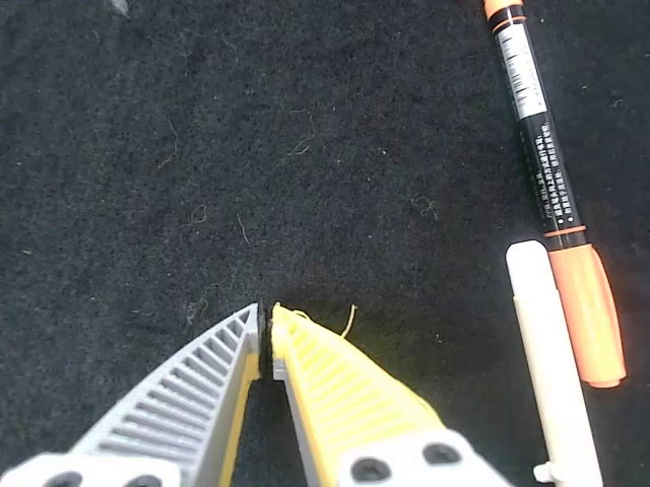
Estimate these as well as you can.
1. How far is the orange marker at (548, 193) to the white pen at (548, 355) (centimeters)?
5.0 centimeters
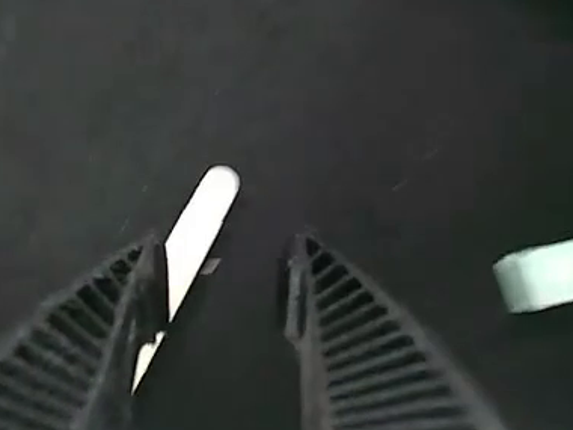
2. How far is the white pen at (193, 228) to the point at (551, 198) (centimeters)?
11.7 centimeters
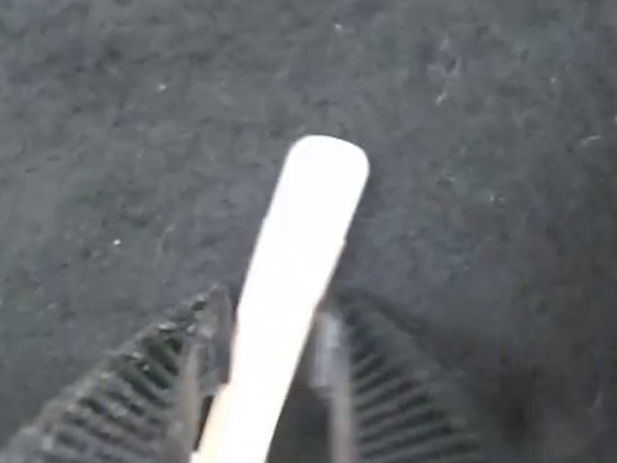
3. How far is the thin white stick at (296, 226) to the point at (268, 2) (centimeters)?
4.1 centimeters
